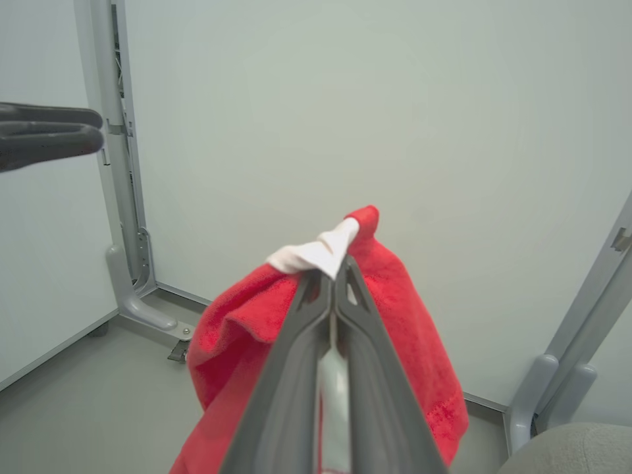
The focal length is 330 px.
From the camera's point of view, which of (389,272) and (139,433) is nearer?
(389,272)

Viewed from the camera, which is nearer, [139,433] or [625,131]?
[625,131]

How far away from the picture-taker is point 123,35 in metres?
0.678

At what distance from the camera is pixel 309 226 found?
2.251ft

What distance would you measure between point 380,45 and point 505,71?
0.193 m

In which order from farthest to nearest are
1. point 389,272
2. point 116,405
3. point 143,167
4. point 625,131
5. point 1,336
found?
point 143,167
point 116,405
point 1,336
point 625,131
point 389,272

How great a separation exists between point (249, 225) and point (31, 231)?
1.322 ft

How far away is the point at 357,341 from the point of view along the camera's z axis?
0.233 feet

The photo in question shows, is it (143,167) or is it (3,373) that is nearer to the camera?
(3,373)

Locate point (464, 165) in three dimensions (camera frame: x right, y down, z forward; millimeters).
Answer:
(248, -119, 536)

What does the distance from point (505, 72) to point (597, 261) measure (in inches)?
13.32

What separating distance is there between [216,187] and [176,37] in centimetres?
29.7

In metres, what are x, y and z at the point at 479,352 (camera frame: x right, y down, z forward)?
(0.337, 0.236, 0.630)

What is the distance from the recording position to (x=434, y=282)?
0.621 m

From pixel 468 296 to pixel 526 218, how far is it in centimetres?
17.5

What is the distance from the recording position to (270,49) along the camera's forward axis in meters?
0.587

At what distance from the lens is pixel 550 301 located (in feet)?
1.800

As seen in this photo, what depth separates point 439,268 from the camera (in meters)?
0.608

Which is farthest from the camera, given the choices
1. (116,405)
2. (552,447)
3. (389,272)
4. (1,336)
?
(116,405)

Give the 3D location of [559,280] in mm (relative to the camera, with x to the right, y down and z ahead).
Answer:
(425, 75, 533)

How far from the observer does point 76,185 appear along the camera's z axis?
64.3 centimetres

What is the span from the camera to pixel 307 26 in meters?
0.551

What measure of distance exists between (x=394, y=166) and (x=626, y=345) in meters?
0.524
